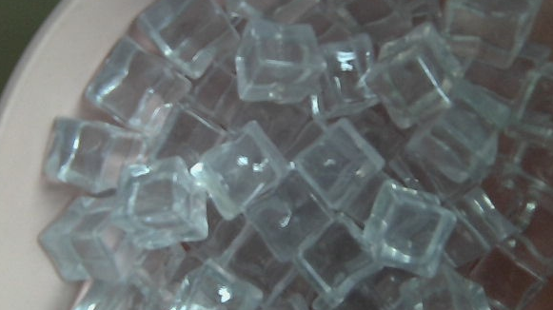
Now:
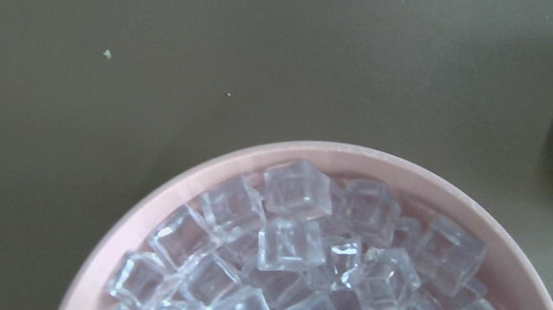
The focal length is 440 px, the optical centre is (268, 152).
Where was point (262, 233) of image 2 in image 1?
[239, 57]
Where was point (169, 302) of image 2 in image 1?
[140, 171]
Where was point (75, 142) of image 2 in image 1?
out of view
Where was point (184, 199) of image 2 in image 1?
[116, 25]
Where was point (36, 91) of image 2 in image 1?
out of view
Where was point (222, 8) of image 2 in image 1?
out of view
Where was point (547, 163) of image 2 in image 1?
out of view
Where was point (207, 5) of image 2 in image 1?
out of view
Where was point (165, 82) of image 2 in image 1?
out of view
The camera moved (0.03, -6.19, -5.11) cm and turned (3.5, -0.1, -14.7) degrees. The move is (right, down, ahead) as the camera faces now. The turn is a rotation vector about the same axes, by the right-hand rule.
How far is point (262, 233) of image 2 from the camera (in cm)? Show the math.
Match in image 1: (239, 57)
Lens distortion: small
Without the rotation = (239, 57) rotated by (-3.5, 0.1, 14.7) degrees = (261, 80)
Parallax in y = 80 − 233 = -153 px
Pixels from centre = 80 − 152 = -72 px
Depth = (focal length × move down − pixels from centre × move ahead) ÷ parallax = (440 × (-6.19) − (-72) × (-5.11)) ÷ (-153) = (-2723.6 − 367.92) ÷ (-153) = -3091.52 ÷ (-153) = 20.2 cm
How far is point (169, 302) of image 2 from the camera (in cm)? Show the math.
Match in image 1: (140, 171)
Lens distortion: small
Without the rotation = (140, 171) rotated by (-3.5, 0.1, 14.7) degrees = (136, 165)
Parallax in y = 165 − 302 = -137 px
Pixels from centre = 165 − 152 = 13 px
Depth = (focal length × move down − pixels from centre × move ahead) ÷ parallax = (440 × (-6.19) − 13 × (-5.11)) ÷ (-137) = (-2723.6 − (-66.43)) ÷ (-137) = -2657.17 ÷ (-137) = 19.4 cm
